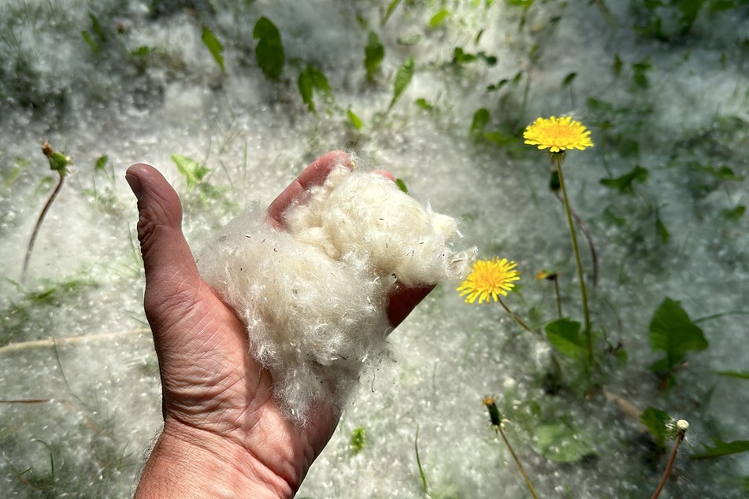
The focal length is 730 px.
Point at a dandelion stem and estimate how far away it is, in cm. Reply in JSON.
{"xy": [576, 252], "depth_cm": 37.5}
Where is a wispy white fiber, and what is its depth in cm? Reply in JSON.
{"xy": [328, 281], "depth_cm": 34.8}
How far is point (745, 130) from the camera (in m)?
0.52
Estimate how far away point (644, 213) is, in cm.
49.1
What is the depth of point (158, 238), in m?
0.33
